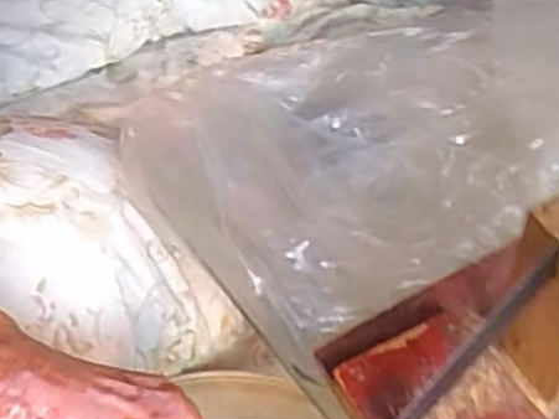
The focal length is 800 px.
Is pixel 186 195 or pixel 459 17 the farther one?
pixel 459 17

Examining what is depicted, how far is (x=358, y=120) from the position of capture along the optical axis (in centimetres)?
46.3

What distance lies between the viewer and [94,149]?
487 millimetres

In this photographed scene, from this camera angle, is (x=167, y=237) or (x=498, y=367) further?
(x=167, y=237)

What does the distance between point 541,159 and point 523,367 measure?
0.104 meters

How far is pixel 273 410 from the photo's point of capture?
52.8 cm

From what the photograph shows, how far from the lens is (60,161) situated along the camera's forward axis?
0.452 m

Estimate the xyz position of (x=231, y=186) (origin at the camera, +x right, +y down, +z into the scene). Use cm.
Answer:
(-2.6, -1.3, 43.2)

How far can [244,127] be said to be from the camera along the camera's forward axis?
1.508 ft

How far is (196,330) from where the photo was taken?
50.5 centimetres

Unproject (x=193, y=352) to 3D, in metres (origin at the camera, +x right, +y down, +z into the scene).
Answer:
(-0.054, 0.090, 0.507)

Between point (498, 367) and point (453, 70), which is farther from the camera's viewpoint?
point (453, 70)

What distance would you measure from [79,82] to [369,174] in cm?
53.2

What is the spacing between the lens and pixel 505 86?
0.422m

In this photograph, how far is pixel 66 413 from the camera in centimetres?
30.9

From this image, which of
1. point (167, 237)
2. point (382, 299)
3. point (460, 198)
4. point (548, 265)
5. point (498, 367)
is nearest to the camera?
point (548, 265)

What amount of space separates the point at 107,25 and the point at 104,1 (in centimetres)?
3.2

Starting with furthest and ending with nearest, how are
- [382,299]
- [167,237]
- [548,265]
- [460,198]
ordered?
[167,237] → [460,198] → [382,299] → [548,265]

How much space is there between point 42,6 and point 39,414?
2.267ft

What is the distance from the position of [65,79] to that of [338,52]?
19.21 inches

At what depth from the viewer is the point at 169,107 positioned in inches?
18.43

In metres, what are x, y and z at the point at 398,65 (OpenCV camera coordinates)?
(0.070, -0.085, 0.465)

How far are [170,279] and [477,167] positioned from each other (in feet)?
0.628
